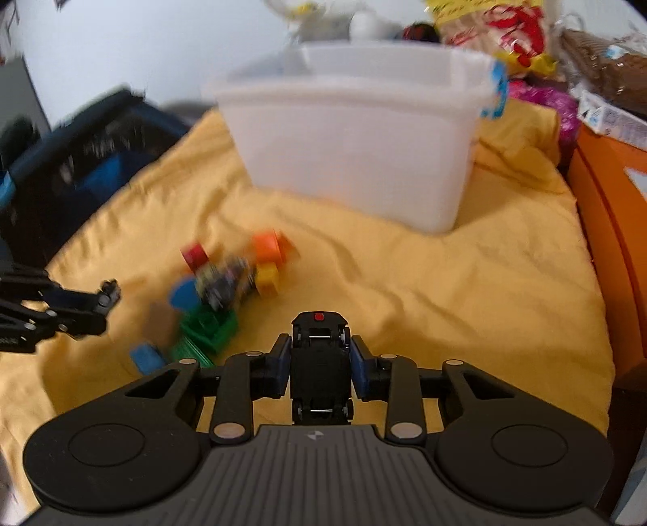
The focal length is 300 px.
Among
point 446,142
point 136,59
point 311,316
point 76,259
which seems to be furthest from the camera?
point 136,59

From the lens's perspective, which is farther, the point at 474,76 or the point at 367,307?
the point at 474,76

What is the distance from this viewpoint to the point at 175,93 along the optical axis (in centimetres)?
85.1

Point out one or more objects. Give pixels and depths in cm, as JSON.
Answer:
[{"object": "white bin", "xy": [356, 162], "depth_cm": 23.5}]

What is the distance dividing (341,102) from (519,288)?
0.625 ft

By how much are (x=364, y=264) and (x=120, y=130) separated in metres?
1.058

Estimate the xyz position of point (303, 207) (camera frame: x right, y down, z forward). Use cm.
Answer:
(-2.0, -6.6, 30.1)

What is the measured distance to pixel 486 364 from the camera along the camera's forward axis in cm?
16.5

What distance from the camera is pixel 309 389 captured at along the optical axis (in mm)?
116

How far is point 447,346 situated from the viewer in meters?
0.179

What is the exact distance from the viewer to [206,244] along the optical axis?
28.1cm

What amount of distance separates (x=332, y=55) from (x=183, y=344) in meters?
0.360

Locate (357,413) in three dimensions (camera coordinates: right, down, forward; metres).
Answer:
(0.020, 0.082, 0.161)

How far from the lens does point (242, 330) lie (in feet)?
0.707

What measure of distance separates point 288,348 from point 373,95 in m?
0.160

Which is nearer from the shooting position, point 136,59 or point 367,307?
point 367,307

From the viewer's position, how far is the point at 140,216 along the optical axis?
339mm

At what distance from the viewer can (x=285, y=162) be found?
28.1 cm
